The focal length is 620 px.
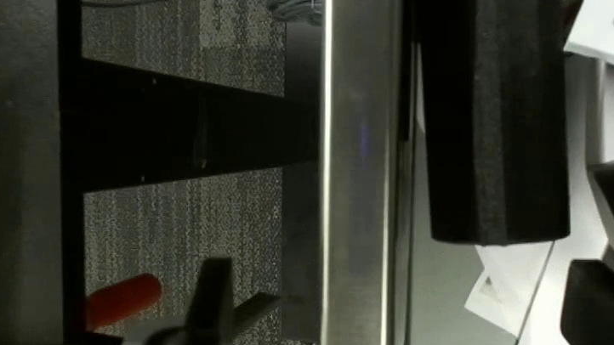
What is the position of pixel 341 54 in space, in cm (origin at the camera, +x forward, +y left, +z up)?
(14.6, -0.8, 2.7)

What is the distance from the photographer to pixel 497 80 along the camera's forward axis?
17.0 centimetres

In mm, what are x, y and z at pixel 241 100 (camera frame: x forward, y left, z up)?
(579, 62, 67)

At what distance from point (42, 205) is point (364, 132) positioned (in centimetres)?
13.4

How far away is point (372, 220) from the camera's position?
149 mm

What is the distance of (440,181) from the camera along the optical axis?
18.1 cm

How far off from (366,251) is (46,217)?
5.17 inches

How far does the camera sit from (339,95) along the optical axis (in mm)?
147

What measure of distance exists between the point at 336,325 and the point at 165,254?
3.017 ft

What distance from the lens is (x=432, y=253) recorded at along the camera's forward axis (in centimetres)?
21.6

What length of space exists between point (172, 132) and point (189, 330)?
1.151ft

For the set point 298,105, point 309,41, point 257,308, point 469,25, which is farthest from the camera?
point 309,41

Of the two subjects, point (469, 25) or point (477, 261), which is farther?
point (477, 261)

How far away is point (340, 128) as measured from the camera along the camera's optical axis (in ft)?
0.48

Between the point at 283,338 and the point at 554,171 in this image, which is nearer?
the point at 554,171

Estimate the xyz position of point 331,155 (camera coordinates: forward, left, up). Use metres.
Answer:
(0.149, -0.006, 0.004)

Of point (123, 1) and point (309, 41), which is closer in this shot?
point (309, 41)

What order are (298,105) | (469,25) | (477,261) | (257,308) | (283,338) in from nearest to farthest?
(469,25)
(477,261)
(257,308)
(298,105)
(283,338)

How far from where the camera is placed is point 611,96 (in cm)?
19.8

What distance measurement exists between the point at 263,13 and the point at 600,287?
868mm

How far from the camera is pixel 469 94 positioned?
0.17m

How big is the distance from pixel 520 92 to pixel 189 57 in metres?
0.88

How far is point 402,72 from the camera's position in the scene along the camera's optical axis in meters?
0.15
